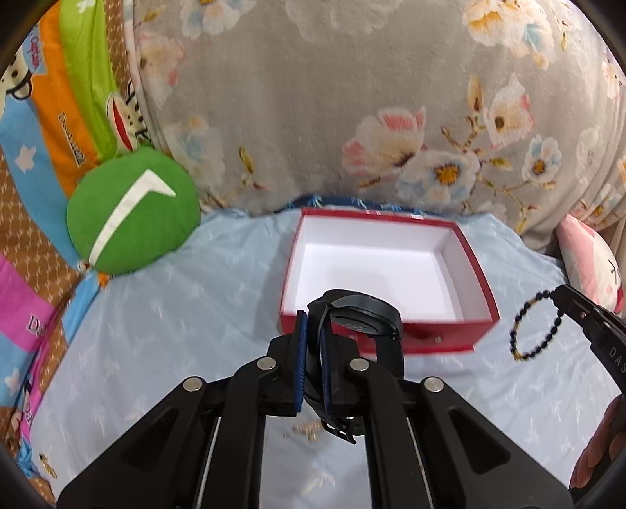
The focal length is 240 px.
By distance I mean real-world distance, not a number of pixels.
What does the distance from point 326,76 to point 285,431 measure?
568mm

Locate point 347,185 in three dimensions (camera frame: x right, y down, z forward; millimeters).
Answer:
(83, -166, 559)

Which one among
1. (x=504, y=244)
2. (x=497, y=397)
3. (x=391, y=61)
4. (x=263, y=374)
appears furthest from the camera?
(x=504, y=244)

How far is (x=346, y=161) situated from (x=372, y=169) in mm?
64

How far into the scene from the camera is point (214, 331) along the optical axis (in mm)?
360

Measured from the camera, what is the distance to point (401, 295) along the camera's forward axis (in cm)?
42.3

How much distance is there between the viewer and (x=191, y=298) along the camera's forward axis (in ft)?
1.337

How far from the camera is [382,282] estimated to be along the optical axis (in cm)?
44.7

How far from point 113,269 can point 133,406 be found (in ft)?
1.091

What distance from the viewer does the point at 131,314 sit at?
36.0 cm

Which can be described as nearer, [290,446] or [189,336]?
[290,446]

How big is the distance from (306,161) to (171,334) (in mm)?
447

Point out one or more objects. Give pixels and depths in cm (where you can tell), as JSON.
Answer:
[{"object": "green cushion", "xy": [131, 212], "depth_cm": 42.9}, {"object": "pearl bracelet", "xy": [307, 429]}, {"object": "open red box", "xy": [479, 274], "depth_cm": 34.5}, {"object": "black watch", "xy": [366, 313]}]

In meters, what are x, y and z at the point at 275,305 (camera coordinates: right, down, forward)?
(-0.066, 0.090, 0.410)

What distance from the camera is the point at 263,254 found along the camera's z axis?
502 millimetres

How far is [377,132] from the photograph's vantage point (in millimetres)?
441

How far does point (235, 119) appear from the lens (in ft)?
1.425

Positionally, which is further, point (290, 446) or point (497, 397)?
point (497, 397)
